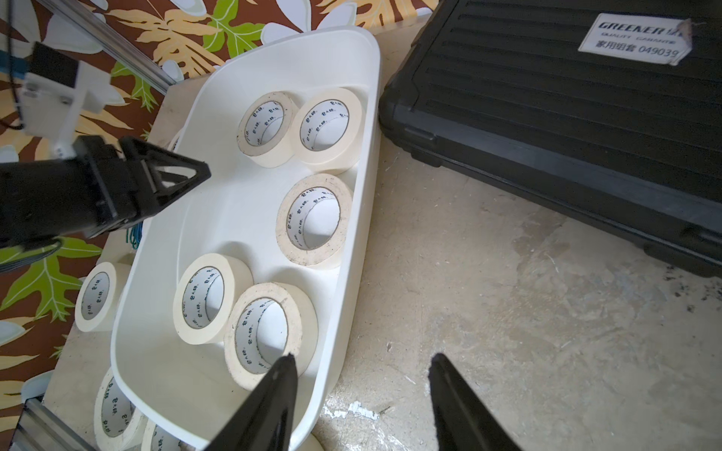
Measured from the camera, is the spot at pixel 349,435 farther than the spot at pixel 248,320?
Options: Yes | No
No
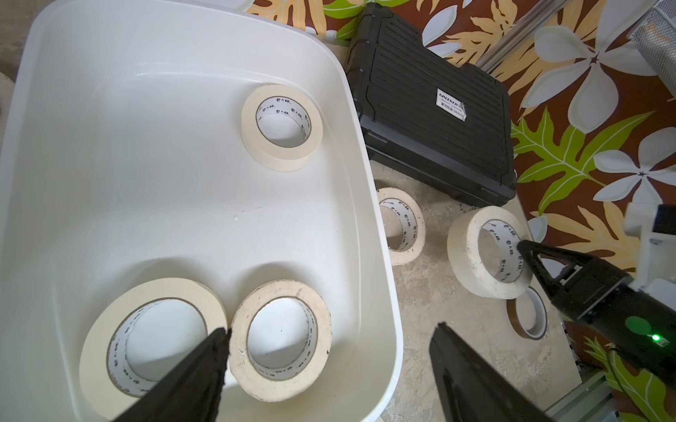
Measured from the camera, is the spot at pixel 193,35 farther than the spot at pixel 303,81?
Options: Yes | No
No
